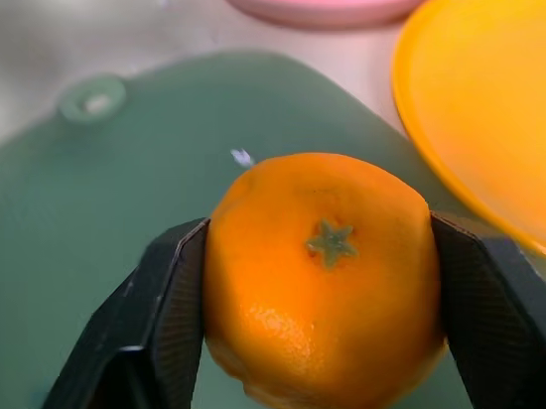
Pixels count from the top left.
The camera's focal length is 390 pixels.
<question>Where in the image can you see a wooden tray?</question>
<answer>I can't tell, because I don't see any wooden tray.</answer>
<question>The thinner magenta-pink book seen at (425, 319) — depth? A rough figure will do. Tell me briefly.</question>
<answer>I can't spot any thinner magenta-pink book.</answer>
<question>Using depth, how far is pixel (228, 272) from pixel (146, 299)? A rough figure will do. Tell me briefly.</question>
<answer>It comes to 20 mm.</answer>
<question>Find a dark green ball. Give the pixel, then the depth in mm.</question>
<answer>I can't see the dark green ball here.</answer>
<question>Point to a mandarin, then give the depth in mm.</question>
<answer>(324, 280), 75 mm</answer>
<question>what depth is pixel (62, 146) at
A rough figure will do. Tell me briefly.</question>
<answer>It's roughly 193 mm from the lens.</answer>
